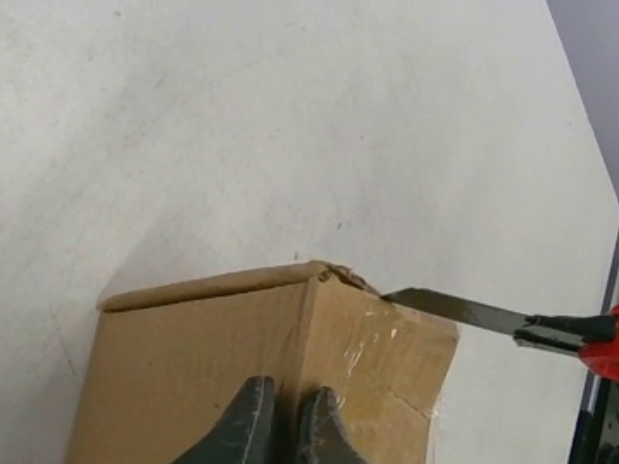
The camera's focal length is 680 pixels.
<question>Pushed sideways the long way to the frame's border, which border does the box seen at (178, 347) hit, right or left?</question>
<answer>right</answer>
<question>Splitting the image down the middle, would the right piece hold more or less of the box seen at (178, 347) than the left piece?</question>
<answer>less</answer>
